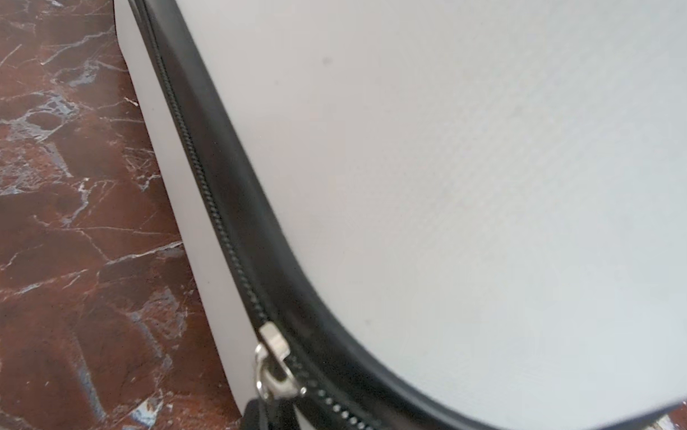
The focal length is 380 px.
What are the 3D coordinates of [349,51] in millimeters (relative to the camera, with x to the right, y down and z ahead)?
(0, -25, 62)

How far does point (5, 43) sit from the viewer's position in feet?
0.788

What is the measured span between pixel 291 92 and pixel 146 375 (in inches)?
5.82

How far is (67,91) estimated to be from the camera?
237 mm

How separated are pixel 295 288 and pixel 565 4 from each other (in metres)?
0.058

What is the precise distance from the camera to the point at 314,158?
0.230 ft

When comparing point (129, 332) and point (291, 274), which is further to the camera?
point (129, 332)

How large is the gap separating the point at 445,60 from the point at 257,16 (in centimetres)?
4.4

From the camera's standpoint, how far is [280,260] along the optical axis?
0.076 metres

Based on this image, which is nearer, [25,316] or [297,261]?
[297,261]

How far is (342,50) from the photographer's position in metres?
0.063

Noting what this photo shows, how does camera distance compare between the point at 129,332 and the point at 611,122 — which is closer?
the point at 611,122

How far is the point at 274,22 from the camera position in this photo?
74mm

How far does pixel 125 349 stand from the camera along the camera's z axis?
161 millimetres

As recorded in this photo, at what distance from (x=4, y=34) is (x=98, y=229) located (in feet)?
0.640

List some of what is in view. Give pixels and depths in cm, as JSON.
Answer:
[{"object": "zip slider", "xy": [274, 365], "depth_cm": 8.3}]

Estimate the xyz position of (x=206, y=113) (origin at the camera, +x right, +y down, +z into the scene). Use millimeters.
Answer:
(-32, -22, 83)

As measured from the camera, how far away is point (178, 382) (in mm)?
163
